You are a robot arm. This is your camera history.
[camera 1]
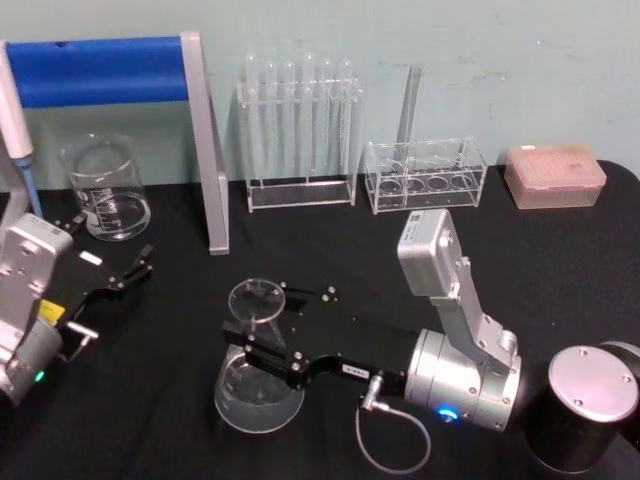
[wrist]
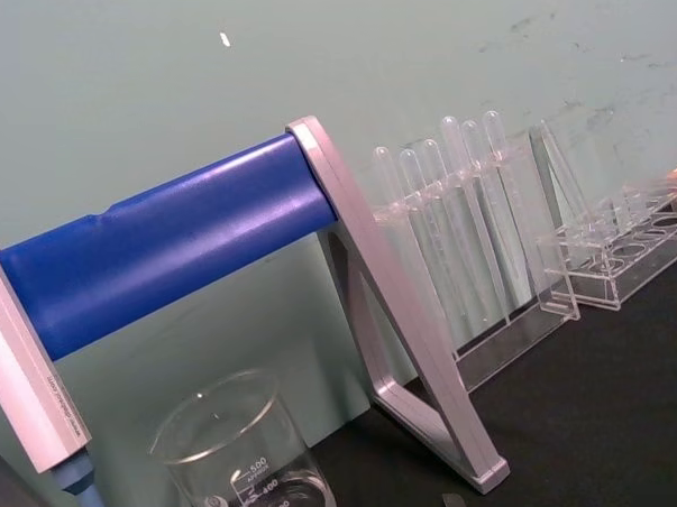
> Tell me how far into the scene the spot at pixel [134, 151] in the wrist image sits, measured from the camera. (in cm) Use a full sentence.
From the lens, the spot at pixel [134, 151] in the wrist image is about 41.6 cm away.
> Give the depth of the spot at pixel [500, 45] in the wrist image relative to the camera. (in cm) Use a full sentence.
Seen from the camera, the spot at pixel [500, 45] in the wrist image lies at a depth of 54.8 cm.
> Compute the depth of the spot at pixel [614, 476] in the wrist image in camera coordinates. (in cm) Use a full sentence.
The distance between the lens and the spot at pixel [614, 476] in the wrist image is 31.6 cm.
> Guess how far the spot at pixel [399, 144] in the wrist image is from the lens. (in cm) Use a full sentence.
The distance between the lens and the spot at pixel [399, 144] in the wrist image is 51.2 cm.
